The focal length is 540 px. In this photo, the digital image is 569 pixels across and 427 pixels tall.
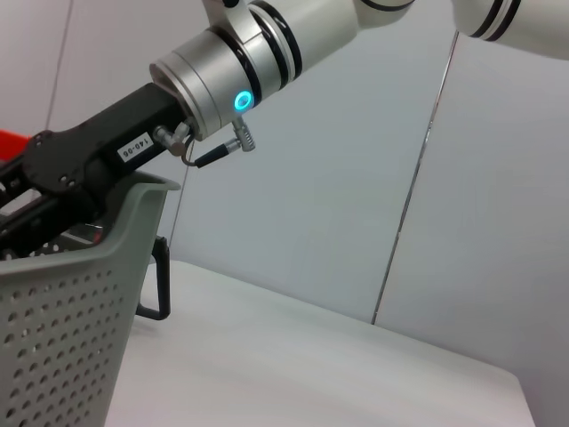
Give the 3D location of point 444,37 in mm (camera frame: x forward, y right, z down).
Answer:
(804, 243, -264)

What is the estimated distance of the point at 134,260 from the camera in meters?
0.335

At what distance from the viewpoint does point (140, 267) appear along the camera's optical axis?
1.133ft

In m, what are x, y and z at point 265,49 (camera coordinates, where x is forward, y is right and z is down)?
(0.353, -0.009, -0.109)

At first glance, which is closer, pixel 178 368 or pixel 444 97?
pixel 178 368

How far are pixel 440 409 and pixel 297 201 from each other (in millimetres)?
393

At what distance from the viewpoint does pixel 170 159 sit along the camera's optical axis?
92.8 cm

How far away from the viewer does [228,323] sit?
67.9 centimetres

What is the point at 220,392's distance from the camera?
0.492 metres

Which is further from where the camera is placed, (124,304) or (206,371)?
(206,371)

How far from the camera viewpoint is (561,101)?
0.761 m

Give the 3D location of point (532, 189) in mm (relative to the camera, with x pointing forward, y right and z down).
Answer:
(773, 359, -38)

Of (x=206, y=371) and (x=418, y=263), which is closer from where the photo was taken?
(x=206, y=371)

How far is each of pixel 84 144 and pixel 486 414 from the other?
0.511 m

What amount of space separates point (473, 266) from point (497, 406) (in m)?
0.222

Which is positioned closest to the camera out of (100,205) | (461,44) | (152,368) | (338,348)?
(100,205)

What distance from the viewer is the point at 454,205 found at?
803 mm

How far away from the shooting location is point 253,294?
2.748ft

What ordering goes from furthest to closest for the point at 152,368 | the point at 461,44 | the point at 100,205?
the point at 461,44, the point at 152,368, the point at 100,205

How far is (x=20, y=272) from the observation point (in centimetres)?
23.1

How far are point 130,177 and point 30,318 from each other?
152 millimetres

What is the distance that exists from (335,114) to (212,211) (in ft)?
0.846

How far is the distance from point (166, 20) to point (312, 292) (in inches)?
18.27
